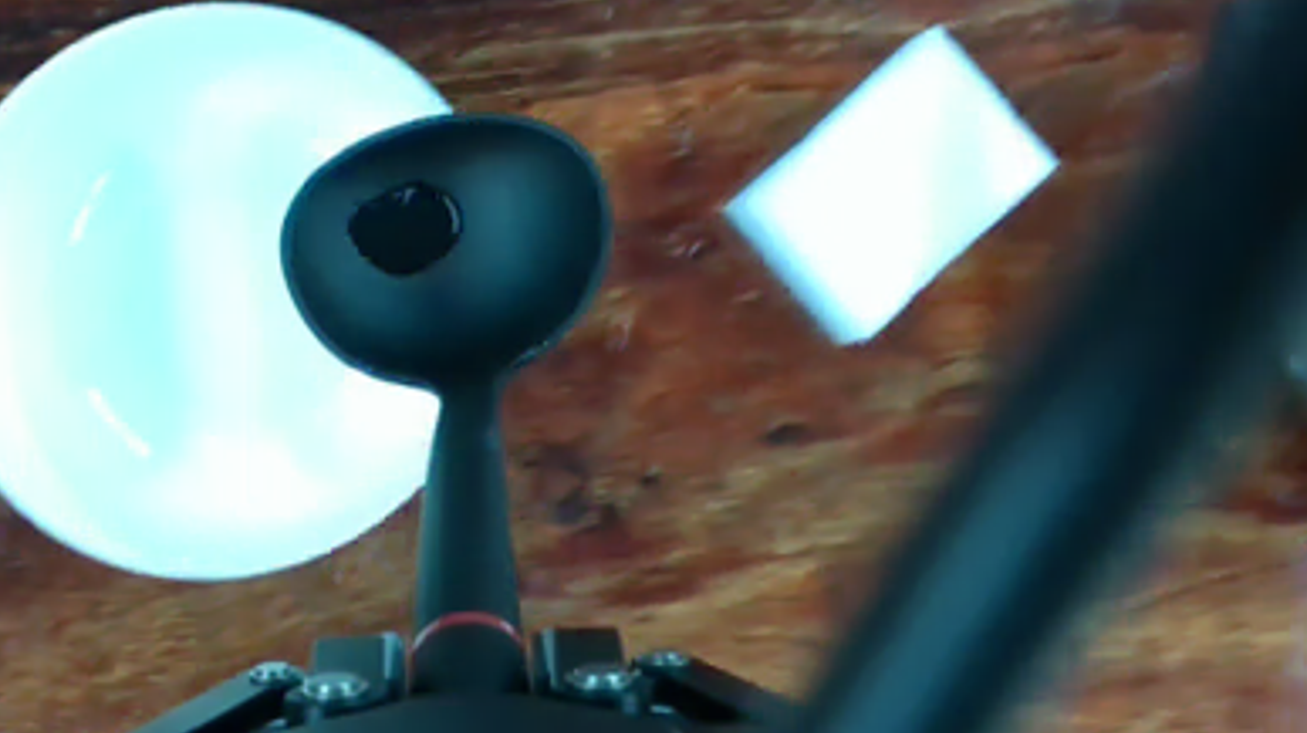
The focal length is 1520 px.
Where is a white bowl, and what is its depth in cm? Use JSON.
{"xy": [170, 427], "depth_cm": 55.5}
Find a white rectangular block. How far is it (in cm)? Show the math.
Position in the image: (920, 163)
Endpoints: (787, 282), (997, 91)
Size in the image = sqrt((997 - 787)^2 + (282 - 91)^2) = 284 px
Real size ≈ 10.7 cm
Depth = focal length * real size / size in the image = 1520 * 10.7 / 284 = 57.3 cm
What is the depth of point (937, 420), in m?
0.600
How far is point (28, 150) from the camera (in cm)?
50.5
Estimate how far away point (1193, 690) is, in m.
0.605
